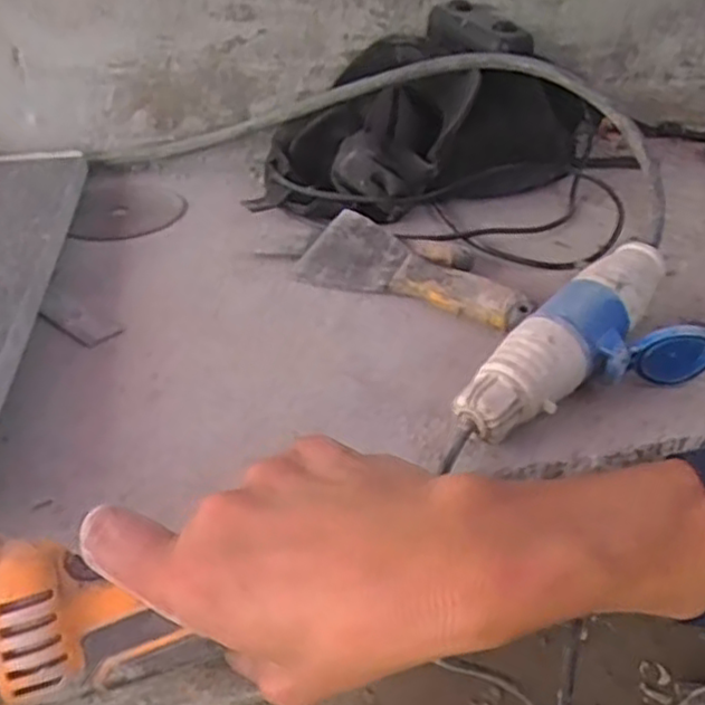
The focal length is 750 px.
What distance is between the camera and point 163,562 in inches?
11.08

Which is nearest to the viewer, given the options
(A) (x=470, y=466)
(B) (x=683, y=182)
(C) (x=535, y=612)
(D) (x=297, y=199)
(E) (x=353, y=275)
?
(C) (x=535, y=612)

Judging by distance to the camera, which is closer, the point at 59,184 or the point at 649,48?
the point at 59,184

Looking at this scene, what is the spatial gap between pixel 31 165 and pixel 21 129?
0.06 metres

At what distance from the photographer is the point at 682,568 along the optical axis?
0.27 m

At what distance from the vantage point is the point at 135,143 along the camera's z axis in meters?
0.74

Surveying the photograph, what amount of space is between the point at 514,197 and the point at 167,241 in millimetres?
302

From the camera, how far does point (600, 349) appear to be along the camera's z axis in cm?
41.4

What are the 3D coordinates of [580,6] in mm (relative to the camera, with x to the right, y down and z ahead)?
(226, -342, 718)

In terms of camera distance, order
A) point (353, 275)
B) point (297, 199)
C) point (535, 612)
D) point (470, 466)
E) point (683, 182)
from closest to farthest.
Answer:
point (535, 612) → point (470, 466) → point (353, 275) → point (297, 199) → point (683, 182)

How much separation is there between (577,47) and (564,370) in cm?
49.7

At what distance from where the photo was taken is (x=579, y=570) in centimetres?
25.5

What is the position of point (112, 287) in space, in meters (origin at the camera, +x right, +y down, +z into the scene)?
(-0.167, -0.046, 0.557)

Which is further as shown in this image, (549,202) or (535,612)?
(549,202)

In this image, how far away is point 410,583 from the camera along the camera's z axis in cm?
25.8

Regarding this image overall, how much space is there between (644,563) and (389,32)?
0.59 m

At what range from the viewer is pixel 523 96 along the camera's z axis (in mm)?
659

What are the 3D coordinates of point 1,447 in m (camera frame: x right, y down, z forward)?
(-0.182, 0.050, 0.423)

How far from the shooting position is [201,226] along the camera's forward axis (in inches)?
25.32

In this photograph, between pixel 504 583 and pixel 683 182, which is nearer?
pixel 504 583

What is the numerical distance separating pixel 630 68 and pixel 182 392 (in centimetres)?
60.9

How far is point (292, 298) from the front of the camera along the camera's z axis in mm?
537

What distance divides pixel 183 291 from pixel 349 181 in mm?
163
